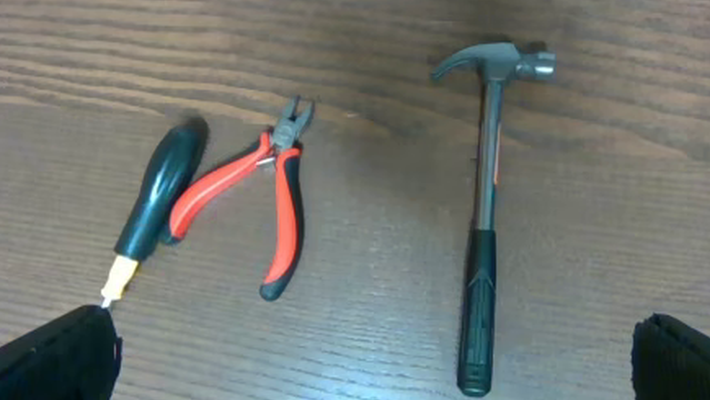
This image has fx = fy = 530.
Input: Stitching this image onto the left end of a panorama, would the black grip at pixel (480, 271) sit nearer the stitch line than the far edge?
A. no B. yes
Output: B. yes
Input: Would lifting the black grip straight up in the picture leave it on the right side of the image?
A. yes B. no
Output: A. yes
